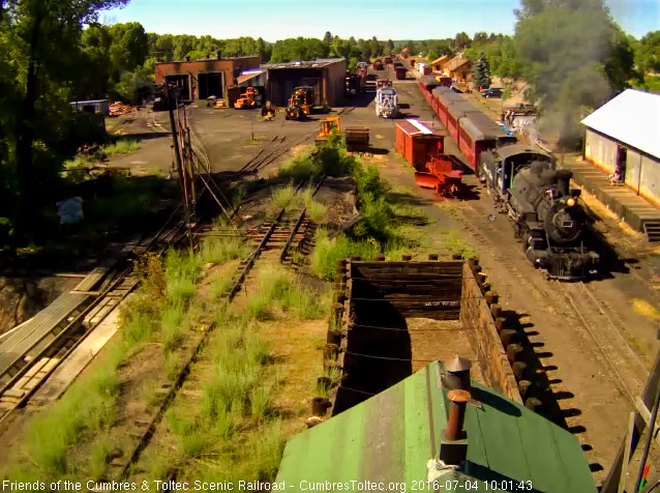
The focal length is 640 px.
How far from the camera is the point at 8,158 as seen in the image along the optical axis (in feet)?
68.8

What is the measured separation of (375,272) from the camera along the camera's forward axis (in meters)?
13.6

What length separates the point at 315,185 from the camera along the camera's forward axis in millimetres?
23500

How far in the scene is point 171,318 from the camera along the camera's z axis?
1208 cm

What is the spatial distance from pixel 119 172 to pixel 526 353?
20.9 metres

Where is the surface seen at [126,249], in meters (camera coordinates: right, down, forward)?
(-5.85, 0.07, 18.38)

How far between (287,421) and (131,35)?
257ft

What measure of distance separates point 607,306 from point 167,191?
16680 millimetres

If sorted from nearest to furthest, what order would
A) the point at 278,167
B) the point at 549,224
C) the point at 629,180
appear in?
the point at 549,224
the point at 629,180
the point at 278,167

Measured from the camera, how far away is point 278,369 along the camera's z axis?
34.3ft

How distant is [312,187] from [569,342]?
12.4 meters

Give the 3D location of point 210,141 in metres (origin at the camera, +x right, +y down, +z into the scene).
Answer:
(-6.79, -5.97, 36.31)

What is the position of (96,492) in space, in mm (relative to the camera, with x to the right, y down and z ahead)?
(-2740, 2886, 7504)

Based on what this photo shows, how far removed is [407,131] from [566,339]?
57.7ft

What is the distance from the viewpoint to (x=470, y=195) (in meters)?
23.7

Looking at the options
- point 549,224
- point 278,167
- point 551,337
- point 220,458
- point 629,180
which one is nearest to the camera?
point 220,458

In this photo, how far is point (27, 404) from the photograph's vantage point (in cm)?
1055

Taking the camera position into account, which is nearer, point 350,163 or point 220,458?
point 220,458

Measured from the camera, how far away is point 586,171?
26281mm

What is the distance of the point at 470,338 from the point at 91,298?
8.94 metres

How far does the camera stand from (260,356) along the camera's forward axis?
35.0 ft

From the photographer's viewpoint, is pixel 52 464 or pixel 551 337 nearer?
pixel 52 464

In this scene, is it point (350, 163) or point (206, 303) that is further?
point (350, 163)
